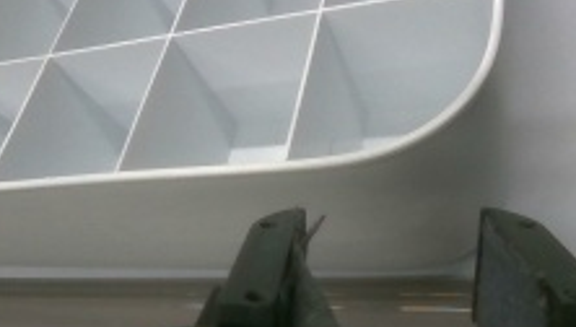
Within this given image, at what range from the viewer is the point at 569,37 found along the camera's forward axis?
0.212 m

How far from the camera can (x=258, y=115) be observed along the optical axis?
0.238 meters

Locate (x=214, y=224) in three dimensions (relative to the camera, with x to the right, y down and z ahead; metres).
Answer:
(-0.022, 0.018, 0.171)

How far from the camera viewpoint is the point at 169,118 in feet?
0.696

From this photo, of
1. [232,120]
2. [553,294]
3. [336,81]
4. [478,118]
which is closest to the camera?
[553,294]

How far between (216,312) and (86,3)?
22.4cm

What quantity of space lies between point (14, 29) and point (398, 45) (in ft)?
0.685

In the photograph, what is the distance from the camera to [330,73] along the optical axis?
0.190 metres

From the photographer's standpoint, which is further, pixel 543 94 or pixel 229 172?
pixel 543 94

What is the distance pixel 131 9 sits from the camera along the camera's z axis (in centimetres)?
28.7

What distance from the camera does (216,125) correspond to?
0.236m

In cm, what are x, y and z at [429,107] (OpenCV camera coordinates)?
(5.3, -2.1, 21.1)

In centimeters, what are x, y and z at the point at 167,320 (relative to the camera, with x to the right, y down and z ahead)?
(-4.5, 5.9, 21.1)

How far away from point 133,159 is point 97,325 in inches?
2.96

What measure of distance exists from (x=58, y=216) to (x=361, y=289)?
10.0 cm

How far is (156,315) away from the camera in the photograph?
214 mm

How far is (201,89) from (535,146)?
12.7 centimetres

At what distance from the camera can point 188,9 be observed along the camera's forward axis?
0.227 m

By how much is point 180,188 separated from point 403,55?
3.57 inches

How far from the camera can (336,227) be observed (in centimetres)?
15.8

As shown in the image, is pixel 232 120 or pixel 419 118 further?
pixel 232 120

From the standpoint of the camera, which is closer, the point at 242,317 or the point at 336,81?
the point at 242,317

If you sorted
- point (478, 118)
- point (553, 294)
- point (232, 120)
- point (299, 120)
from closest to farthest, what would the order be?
point (553, 294) → point (478, 118) → point (299, 120) → point (232, 120)
